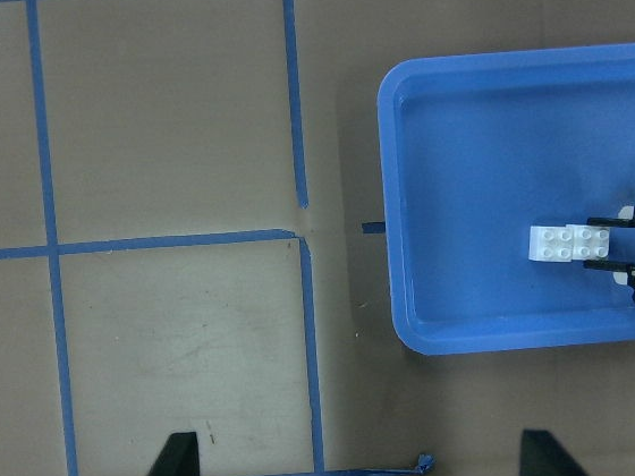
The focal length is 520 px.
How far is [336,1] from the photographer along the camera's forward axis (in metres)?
0.496

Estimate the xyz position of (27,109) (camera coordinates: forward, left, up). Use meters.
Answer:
(0.504, 0.276, 0.123)

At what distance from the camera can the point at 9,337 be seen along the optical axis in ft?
1.677

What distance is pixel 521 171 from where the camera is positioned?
497 mm

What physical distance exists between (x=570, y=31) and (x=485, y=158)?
144mm

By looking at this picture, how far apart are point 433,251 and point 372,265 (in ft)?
0.197

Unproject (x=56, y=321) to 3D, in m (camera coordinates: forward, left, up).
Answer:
(0.510, 0.253, -0.081)

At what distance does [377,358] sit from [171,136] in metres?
0.291

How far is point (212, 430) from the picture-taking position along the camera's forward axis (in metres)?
0.512

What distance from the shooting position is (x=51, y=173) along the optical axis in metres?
0.505

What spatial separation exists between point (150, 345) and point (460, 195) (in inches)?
13.07

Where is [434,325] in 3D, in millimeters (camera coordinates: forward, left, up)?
(498, -112, -84)

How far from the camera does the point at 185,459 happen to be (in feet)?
0.430

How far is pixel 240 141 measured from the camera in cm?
50.2

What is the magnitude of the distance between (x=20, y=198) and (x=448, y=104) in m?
0.418

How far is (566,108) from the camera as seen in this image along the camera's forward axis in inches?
19.44

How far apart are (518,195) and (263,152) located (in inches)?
9.70

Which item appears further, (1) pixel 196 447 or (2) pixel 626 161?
(2) pixel 626 161

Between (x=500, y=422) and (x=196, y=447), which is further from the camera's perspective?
(x=500, y=422)

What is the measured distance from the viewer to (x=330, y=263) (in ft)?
1.654

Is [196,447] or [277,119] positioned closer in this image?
[196,447]
